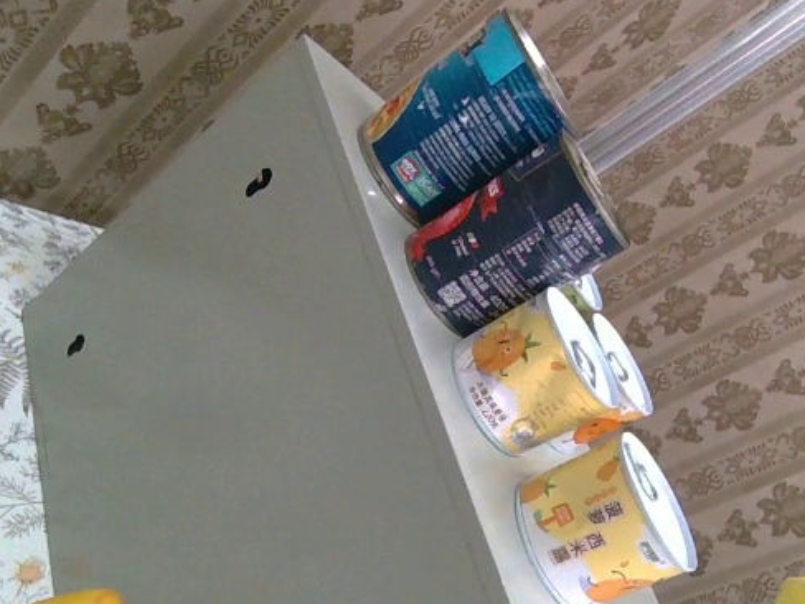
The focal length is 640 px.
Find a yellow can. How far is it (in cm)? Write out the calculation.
Location: (533, 375)
Edge pixels: (501, 317), (563, 432)
Size in the image = sqrt((563 - 501)**2 + (432 - 317)**2) = 131 px
Real size ~ 6.9 cm
Depth = focal length * real size / size in the image = 640 * 6.9 / 131 = 33.7 cm
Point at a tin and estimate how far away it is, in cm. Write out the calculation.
Location: (606, 535)
Edge pixels: (570, 461), (634, 589)
Size in the image = sqrt((634 - 570)**2 + (589 - 461)**2) = 143 px
Real size ~ 6.8 cm
Depth = focal length * real size / size in the image = 640 * 6.8 / 143 = 30.4 cm
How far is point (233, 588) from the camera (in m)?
0.367
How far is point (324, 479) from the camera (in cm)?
34.4
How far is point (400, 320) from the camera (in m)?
0.333
